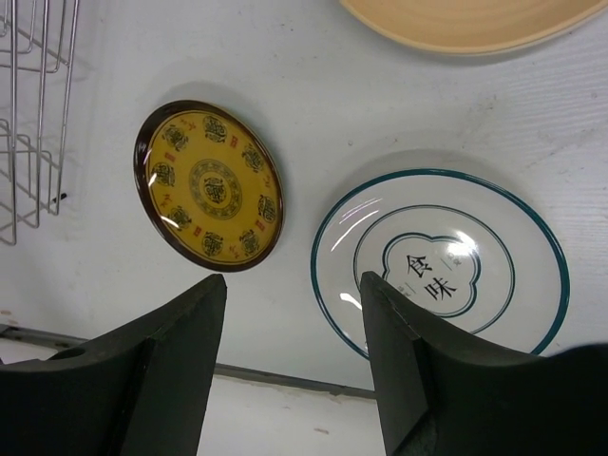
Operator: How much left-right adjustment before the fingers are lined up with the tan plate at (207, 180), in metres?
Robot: About 0.078 metres to the left, I think.
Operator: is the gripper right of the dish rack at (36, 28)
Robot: yes
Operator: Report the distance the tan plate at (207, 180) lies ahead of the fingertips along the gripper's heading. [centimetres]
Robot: The tan plate at (207, 180): 15.9 centimetres.
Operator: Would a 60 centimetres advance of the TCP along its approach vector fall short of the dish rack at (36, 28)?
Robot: no
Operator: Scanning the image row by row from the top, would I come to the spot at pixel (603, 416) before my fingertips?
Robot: No.
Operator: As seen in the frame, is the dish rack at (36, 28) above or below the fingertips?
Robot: The dish rack at (36, 28) appears above the fingertips in the frame.
